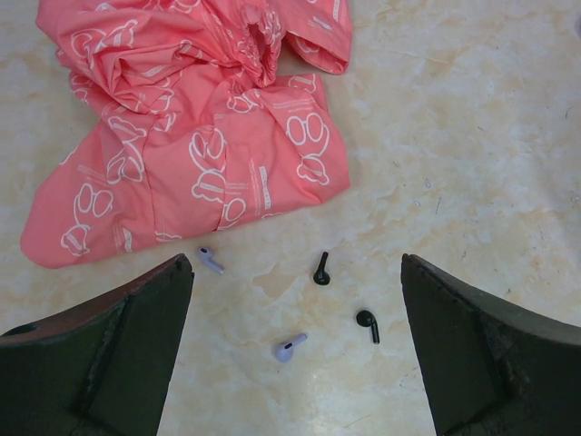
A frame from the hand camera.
**With a dark bar growing down from the image's top, would the tiny black stemmed earbud at (x=366, y=320) stay uncovered longer than the pale purple earbud at (x=204, y=253)?
[A] yes
[B] no**
A

**Suppose the photo is turned upside down. Does the pale purple earbud at (x=204, y=253) end up nearer the top than the tiny black stemmed earbud at (x=366, y=320)?
[A] no
[B] yes**
A

**Would a block dropped immediately to the image-right of the tiny black stemmed earbud at (x=366, y=320) crowd the space between the tiny black stemmed earbud at (x=366, y=320) and the pale purple earbud at (x=204, y=253)?
[A] yes
[B] no**
B

**If the pale purple earbud at (x=204, y=253)'s image x-coordinate (increasing rightward) were mistakenly reported using the tiny black stemmed earbud at (x=366, y=320)'s, would the value be too small or too large?
[A] too large
[B] too small**
A

